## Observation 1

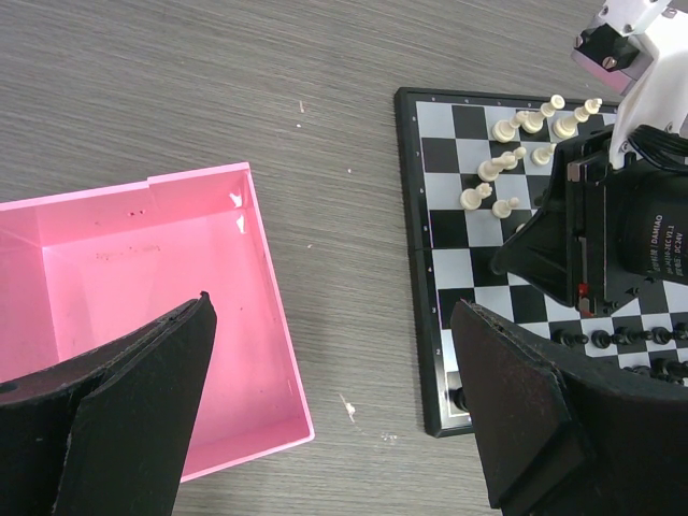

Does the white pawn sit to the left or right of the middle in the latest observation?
right
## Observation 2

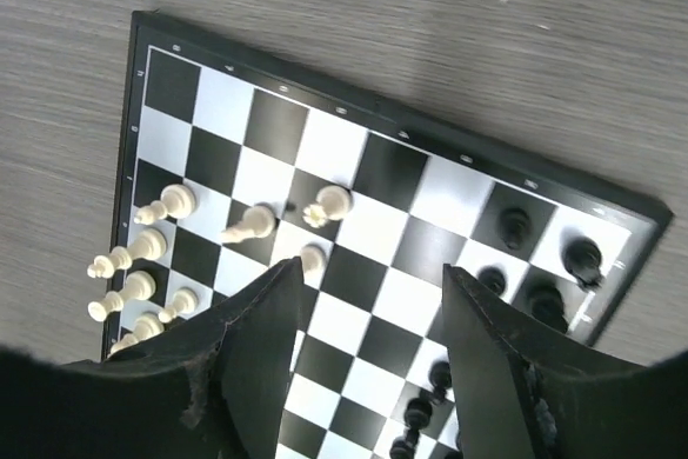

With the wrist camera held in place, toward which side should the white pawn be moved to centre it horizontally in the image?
right
